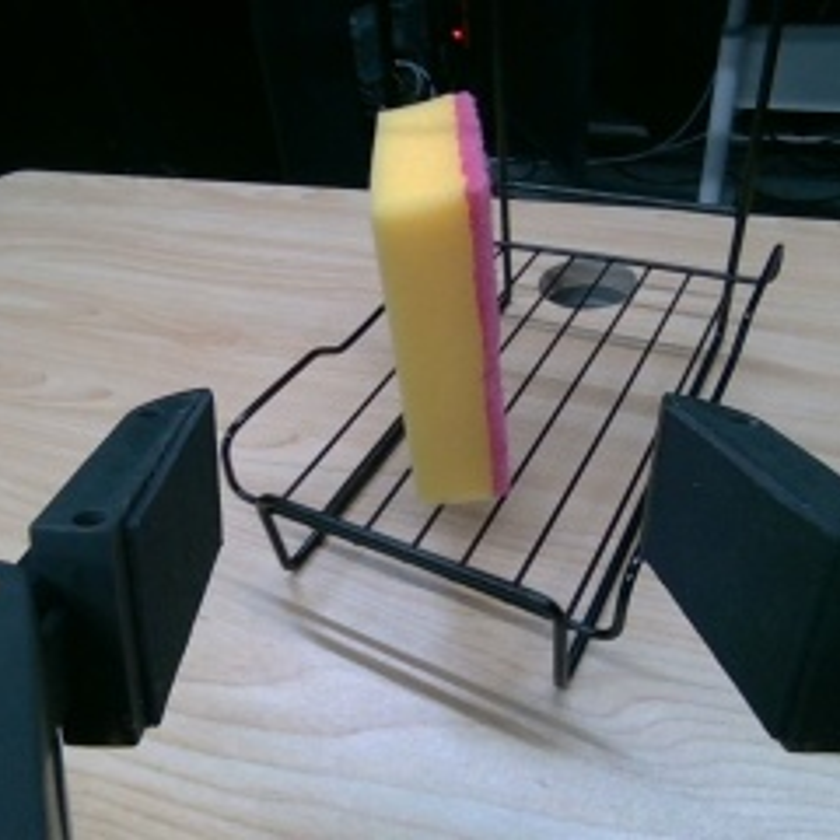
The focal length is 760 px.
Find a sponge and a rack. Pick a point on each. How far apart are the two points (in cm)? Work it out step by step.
Sponge: pixel (428, 169), depth ~ 19.3 cm
Rack: pixel (624, 327), depth ~ 36.3 cm
Difference across the image ~ 10.8 cm
Depth difference = 36.3 - 19.3 = 17.0 cm
Distance = sqrt(difference across the image**2 + depth difference**2) = sqrt(10.8**2 + 17.0**2) = 20.1 cm
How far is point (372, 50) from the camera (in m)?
1.669
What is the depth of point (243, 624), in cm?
27.2
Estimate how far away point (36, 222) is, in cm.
58.8
